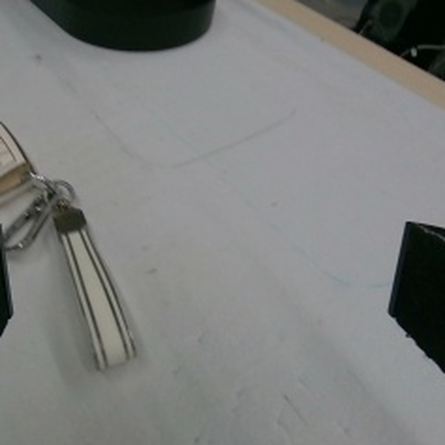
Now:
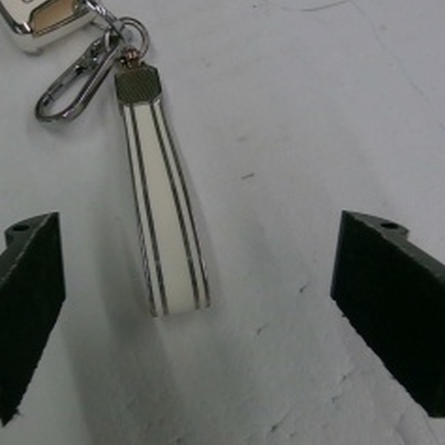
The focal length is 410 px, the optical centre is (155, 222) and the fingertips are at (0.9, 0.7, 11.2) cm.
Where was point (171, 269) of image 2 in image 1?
[107, 334]
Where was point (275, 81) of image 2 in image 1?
[161, 210]
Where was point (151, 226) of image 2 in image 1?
[89, 305]
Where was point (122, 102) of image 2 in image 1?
[60, 232]
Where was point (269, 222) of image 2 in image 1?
[171, 298]
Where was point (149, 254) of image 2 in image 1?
[90, 324]
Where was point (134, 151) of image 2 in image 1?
[72, 262]
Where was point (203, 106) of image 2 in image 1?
[116, 230]
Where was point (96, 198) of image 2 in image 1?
[46, 300]
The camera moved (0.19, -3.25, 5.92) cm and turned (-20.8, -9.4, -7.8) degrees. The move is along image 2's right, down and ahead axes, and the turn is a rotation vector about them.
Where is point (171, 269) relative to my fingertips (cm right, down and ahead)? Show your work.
In image 1: (107, 334)
Lens distortion: small
Corrected for the turn = (107, 334) rotated by (20.8, 9.4, 7.8) degrees = (171, 180)
Disparity in y = 180 - 269 = -89 px
Pixels from centre = 180 - 222 = -42 px
Depth = (focal length × move down - pixels from centre × move ahead) / disparity = (410 × (-3.25) - (-42) × 5.92) / (-89) = (-1332.5 - (-248.64)) / (-89) = -1083.86 / (-89) = 12.2 cm
Right of the camera = (x - centre x) × depth / focal length = (171 - 155) × 12.2 / 410 = 0.5 cm
Down from the camera = (y - centre y) × depth / focal length = (269 - 222) × 12.2 / 410 = 1.4 cm
From the fingertips = (right, down, depth) - fingertips = (0.5, 1.4, 12.2) - (0.9, 0.7, 11.2) = (-0.4, 0.7, 1.0) cm
Would the fingertips close on that exact spot? maybe
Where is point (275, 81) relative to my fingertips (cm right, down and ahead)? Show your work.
In image 1: (161, 210)
Lens distortion: small
Corrected for the turn = (161, 210) rotated by (20.8, 9.4, 7.8) degrees = (246, 57)
Disparity in x = 246 - 275 = -29 px
Pixels from centre = 246 - 155 = 91 px
Depth = (focal length × move right - pixels from centre × move ahead) / disparity = (410 × 0.19 - 91 × 5.92) / (-29) = (77.9 - 538.72) / (-29) = -460.82 / (-29) = 15.9 cm
Right of the camera = (x - centre x) × depth / focal length = (275 - 155) × 15.9 / 410 = 4.7 cm
Down from the camera = (y - centre y) × depth / focal length = (81 - 222) × 15.9 / 410 = -5.5 cm
From the fingertips = (right, down, depth) - fingertips = (4.7, -5.5, 15.9) - (0.9, 0.7, 11.2) = (3.8, -6.2, 4.7) cm
Would the fingertips close on that exact spot? no
